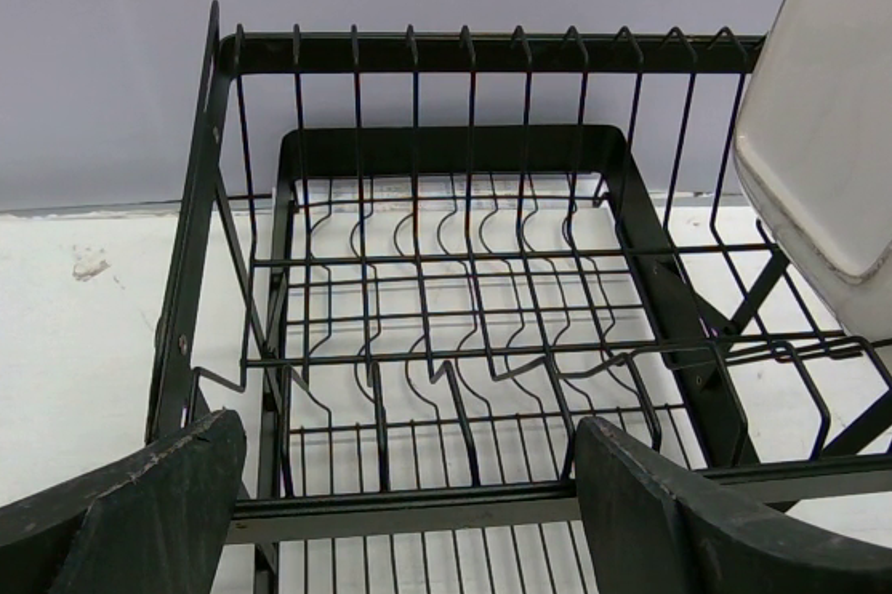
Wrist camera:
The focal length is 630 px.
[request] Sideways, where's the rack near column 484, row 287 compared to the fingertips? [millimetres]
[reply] Right 47 millimeters.
